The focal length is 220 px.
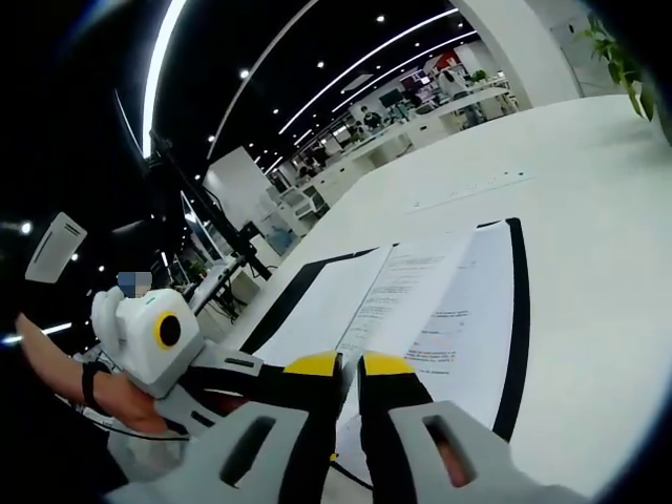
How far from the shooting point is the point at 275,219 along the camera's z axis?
13.611 feet

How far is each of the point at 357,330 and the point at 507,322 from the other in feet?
0.549

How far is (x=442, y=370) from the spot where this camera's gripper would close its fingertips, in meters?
0.083

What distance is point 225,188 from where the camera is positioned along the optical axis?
3.975 m

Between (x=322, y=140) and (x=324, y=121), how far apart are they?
2.373 feet

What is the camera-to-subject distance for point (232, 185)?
4077 mm

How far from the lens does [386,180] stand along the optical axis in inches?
29.88

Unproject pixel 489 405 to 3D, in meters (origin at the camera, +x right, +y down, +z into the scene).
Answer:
(0.099, 0.100, 0.101)

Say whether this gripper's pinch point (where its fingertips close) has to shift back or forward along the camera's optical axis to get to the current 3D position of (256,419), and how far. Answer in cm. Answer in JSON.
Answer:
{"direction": "back", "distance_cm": 7.7}

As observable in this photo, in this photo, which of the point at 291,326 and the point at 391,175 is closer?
the point at 291,326

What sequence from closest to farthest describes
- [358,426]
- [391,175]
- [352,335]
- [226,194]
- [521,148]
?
[358,426] < [352,335] < [521,148] < [391,175] < [226,194]

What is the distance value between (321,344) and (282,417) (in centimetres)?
23.2

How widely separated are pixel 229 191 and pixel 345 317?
465.4 cm

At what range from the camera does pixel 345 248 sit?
0.496 metres

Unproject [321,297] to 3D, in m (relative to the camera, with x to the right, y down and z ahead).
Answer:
(-0.039, 0.069, 0.378)

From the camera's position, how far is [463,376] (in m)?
0.132

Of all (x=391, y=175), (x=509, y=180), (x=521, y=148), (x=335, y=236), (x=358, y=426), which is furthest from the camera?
(x=391, y=175)

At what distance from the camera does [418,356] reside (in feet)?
0.576

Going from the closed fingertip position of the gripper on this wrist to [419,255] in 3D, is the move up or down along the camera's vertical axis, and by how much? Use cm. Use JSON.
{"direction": "up", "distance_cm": 6.4}

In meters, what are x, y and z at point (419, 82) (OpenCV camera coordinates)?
(1.608, -3.745, 3.454)

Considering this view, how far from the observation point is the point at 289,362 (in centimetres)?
28.2

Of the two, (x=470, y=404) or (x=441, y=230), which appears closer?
(x=470, y=404)

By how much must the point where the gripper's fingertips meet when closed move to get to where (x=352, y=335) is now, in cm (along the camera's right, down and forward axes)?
(0.6, 3.1, 12.7)

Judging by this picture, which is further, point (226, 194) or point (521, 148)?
point (226, 194)

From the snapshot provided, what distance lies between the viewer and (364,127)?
4.789 metres

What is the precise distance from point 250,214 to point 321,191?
6.658ft

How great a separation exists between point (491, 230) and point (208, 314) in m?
1.811
